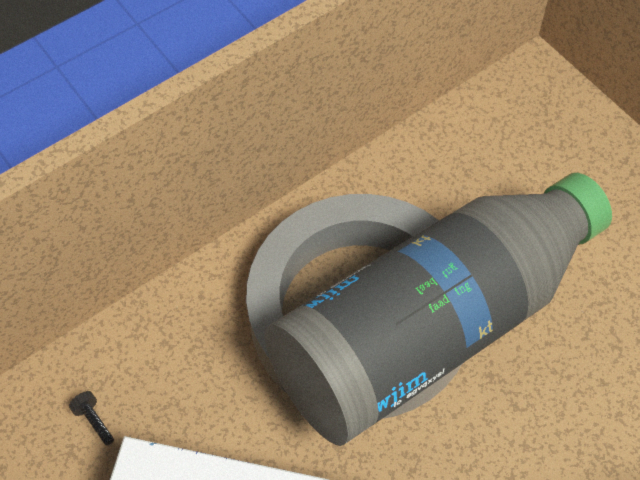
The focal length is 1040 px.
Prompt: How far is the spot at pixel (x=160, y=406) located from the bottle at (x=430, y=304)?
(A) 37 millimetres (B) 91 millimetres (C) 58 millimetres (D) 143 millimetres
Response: (D)

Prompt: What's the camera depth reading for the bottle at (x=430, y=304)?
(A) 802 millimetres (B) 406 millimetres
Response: (B)

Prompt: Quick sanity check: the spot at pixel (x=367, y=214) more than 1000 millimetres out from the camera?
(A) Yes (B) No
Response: (B)

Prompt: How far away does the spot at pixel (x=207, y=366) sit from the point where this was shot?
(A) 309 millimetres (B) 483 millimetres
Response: (B)

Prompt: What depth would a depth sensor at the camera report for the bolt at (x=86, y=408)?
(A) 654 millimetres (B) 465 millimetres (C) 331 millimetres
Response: (B)

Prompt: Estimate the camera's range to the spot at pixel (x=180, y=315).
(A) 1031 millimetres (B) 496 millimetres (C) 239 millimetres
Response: (B)

